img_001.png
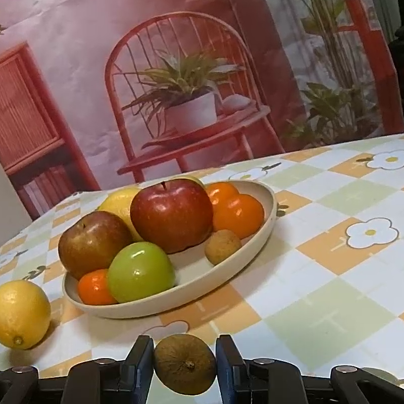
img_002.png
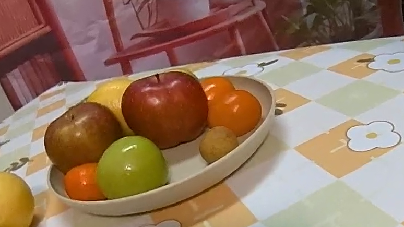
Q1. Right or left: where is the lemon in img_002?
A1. Left

